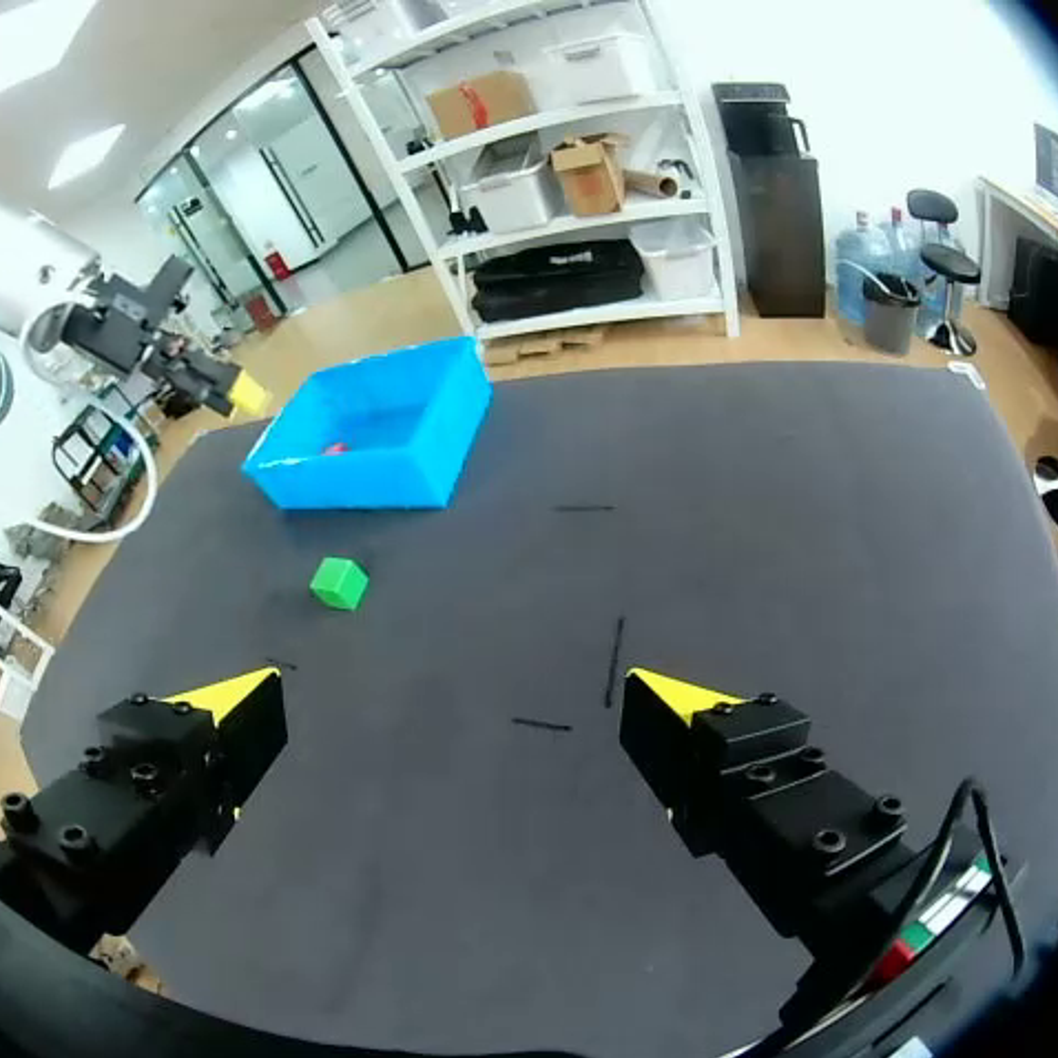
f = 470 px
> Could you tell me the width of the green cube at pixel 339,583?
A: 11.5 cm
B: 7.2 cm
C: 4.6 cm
C
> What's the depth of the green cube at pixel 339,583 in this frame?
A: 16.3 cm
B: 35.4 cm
B
